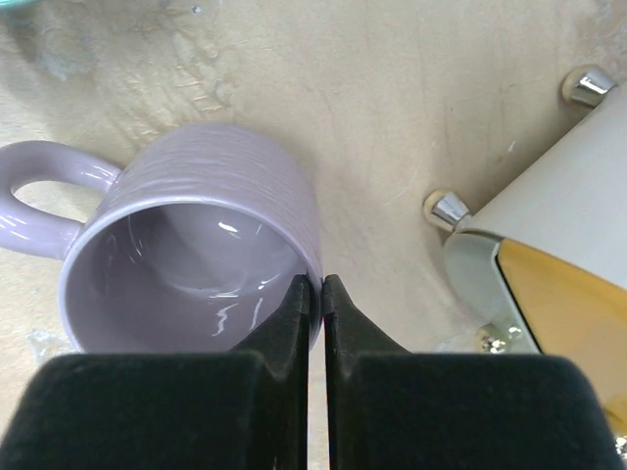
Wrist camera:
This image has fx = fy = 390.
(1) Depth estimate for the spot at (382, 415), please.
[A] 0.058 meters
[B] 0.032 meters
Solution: B
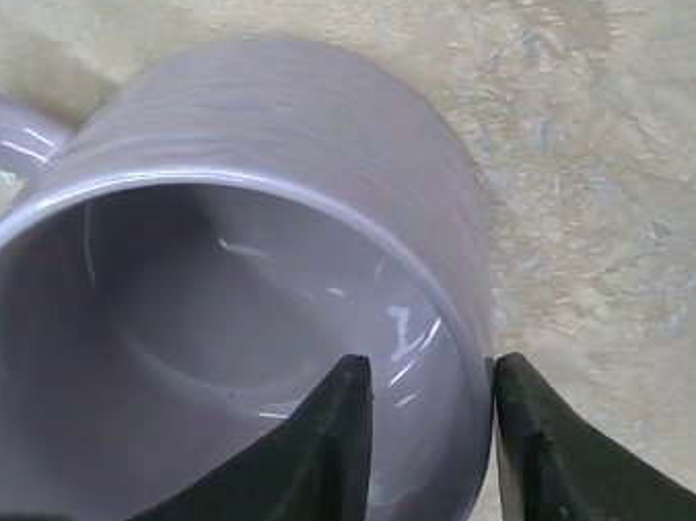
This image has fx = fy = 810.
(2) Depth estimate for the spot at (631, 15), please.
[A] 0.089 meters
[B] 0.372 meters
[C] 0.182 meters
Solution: C
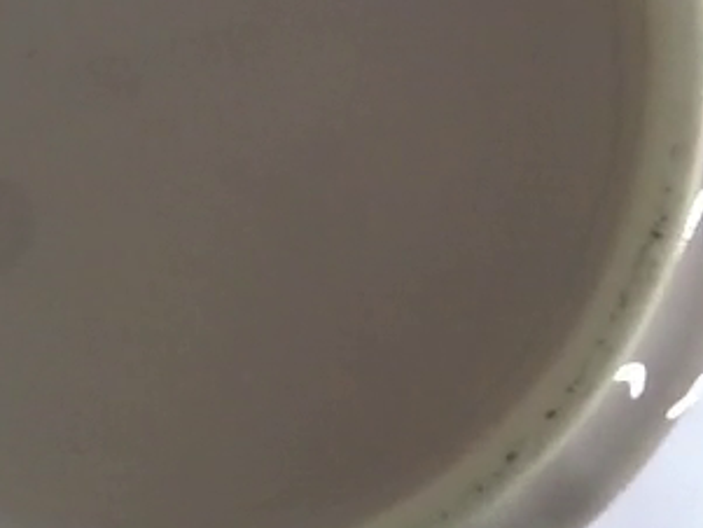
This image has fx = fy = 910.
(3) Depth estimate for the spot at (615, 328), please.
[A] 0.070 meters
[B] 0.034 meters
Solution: A
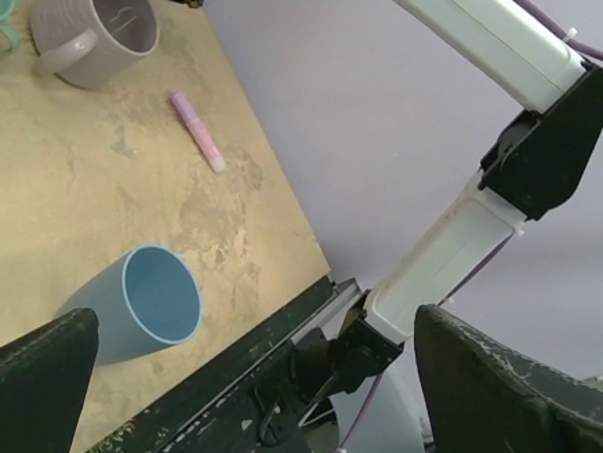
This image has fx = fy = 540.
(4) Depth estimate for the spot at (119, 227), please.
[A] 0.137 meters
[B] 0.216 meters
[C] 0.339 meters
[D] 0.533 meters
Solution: D
